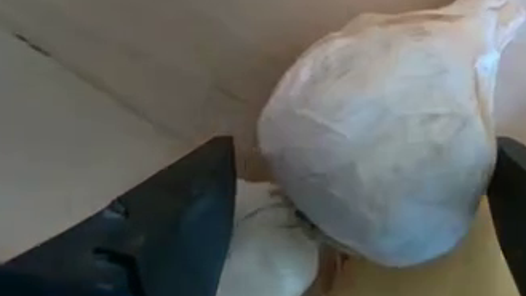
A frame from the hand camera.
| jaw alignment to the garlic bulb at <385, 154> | 0.00 metres right / 0.01 metres up |
